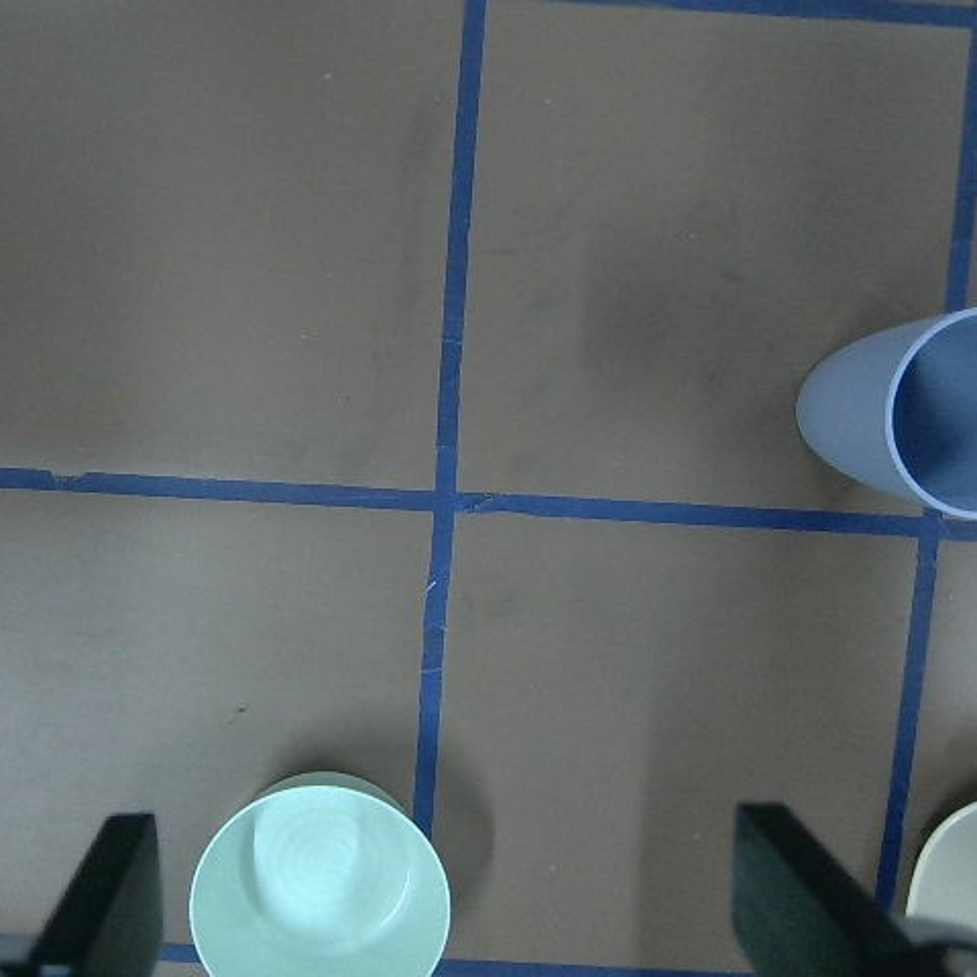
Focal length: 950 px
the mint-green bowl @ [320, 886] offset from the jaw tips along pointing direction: 29.6 cm
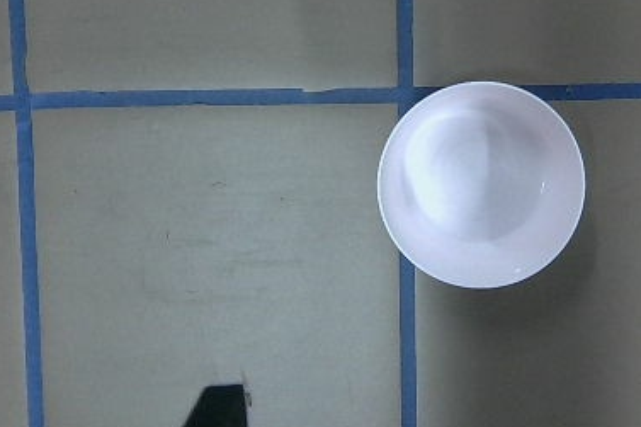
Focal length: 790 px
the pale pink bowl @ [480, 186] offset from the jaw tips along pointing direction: 33.6 cm
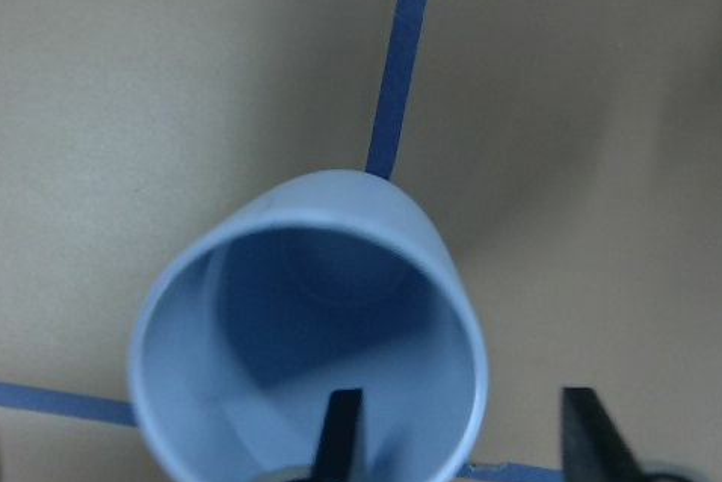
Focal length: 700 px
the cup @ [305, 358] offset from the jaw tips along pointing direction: 6.0 cm
